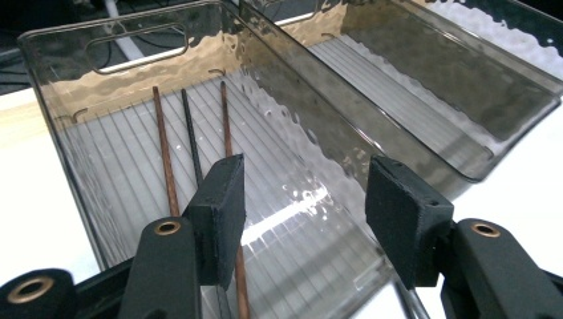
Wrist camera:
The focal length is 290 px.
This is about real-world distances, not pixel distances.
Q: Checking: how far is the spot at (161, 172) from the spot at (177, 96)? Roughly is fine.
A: 9 centimetres.
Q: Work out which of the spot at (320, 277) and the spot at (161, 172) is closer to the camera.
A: The spot at (320, 277).
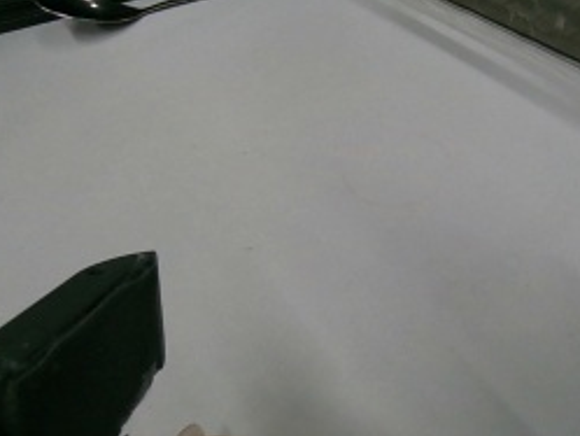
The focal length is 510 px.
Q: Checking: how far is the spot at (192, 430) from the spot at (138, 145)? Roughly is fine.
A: 13 centimetres.
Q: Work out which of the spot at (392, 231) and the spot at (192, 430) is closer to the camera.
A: The spot at (192, 430).
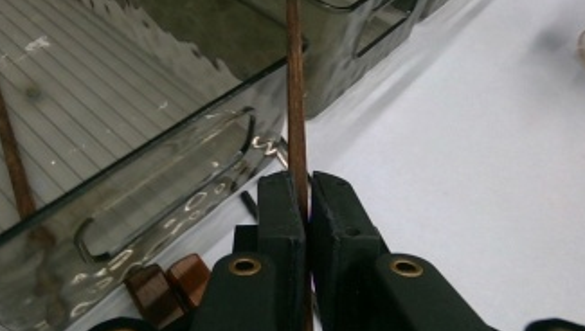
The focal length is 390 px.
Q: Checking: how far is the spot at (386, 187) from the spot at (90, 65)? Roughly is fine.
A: 20 centimetres.
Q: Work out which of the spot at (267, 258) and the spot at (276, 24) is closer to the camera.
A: The spot at (267, 258).
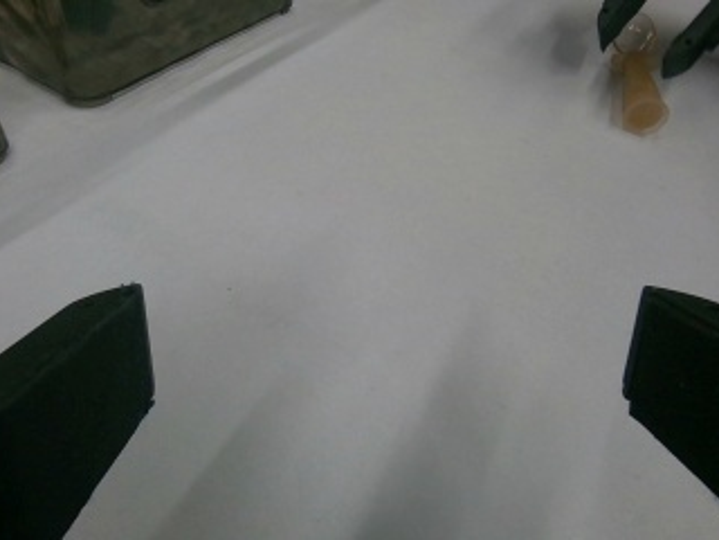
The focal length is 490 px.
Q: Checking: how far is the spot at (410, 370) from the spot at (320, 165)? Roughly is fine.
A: 10 centimetres.
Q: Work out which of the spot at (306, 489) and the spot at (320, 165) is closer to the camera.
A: The spot at (306, 489).
